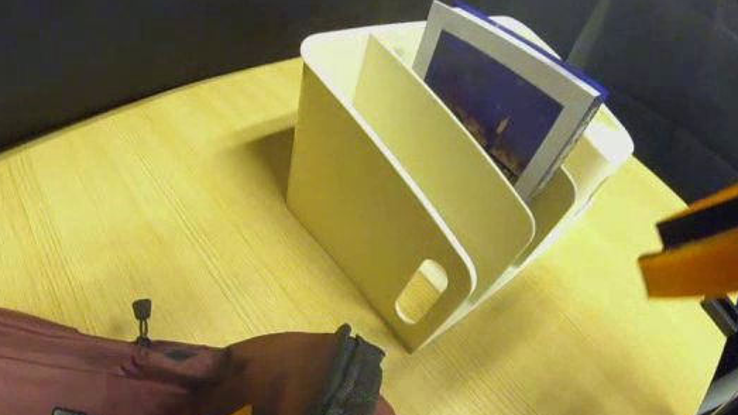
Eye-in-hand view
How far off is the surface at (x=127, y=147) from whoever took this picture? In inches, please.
approximately 17.6 inches
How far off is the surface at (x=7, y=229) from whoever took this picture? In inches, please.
approximately 13.2 inches
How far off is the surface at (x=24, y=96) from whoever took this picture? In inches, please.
approximately 13.6 inches
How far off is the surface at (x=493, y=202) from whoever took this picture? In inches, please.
approximately 14.1 inches
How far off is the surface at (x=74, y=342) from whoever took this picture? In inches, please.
approximately 9.0 inches
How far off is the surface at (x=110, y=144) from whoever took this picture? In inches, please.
approximately 17.4 inches
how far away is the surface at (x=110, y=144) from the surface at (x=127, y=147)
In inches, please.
approximately 0.8 inches
